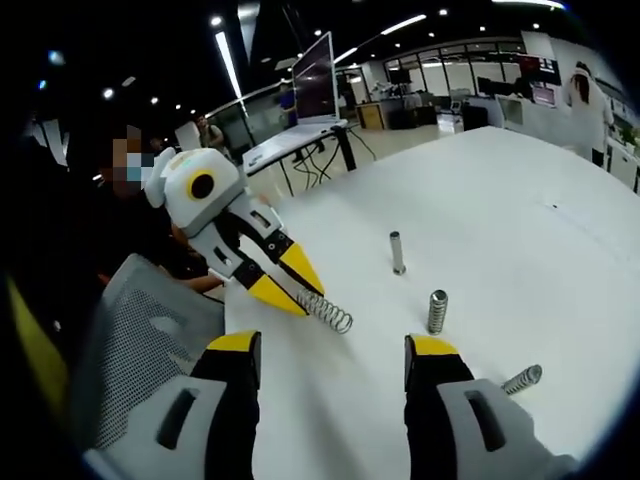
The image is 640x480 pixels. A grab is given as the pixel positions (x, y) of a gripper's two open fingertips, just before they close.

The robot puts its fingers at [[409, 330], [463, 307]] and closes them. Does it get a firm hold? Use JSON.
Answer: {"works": true}

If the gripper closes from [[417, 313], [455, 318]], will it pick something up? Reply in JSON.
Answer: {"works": true}

